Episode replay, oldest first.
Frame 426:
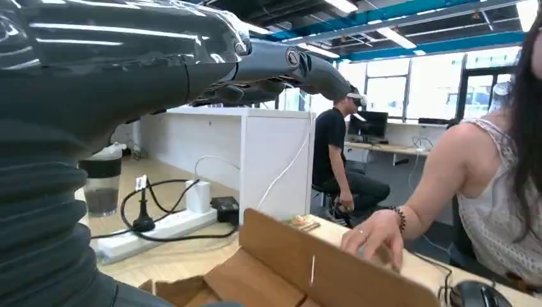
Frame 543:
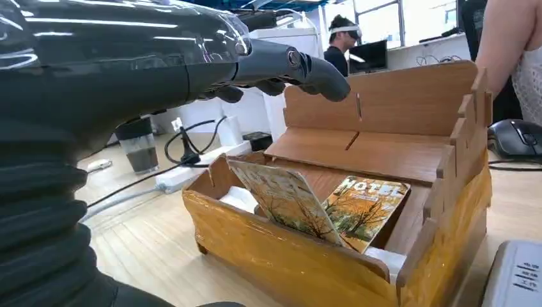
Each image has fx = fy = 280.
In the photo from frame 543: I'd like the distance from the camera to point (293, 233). approximately 15.1 cm
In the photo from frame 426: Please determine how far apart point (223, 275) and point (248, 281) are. approximately 2.9 cm
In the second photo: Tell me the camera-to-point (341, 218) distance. approximately 19.0 cm
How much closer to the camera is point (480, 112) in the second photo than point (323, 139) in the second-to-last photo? 160.3 cm
